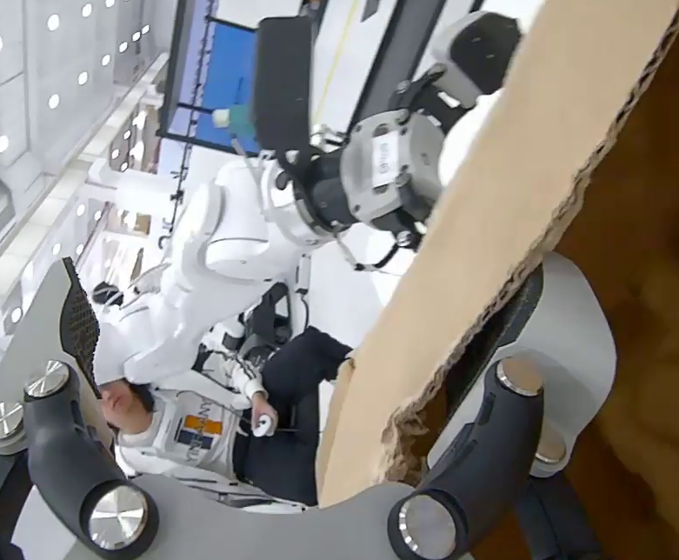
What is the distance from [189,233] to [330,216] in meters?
0.145

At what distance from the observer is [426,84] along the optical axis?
259 millimetres

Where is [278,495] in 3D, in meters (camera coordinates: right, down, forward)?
(-0.180, 0.586, 1.170)

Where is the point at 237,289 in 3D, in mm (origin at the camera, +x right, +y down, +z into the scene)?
(-108, 11, 413)

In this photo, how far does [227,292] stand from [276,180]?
0.509 ft

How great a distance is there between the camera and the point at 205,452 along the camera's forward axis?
1.193 metres

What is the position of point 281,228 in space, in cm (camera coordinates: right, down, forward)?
(-5.0, -3.8, 31.9)

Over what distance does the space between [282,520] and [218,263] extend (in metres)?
0.310

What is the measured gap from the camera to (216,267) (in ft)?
1.199

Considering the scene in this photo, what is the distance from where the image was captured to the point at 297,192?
0.971 feet

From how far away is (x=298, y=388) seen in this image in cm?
130.1

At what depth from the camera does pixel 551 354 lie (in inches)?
3.58

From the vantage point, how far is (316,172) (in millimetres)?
294

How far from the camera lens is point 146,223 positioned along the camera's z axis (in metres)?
5.502

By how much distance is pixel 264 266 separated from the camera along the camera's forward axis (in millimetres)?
359
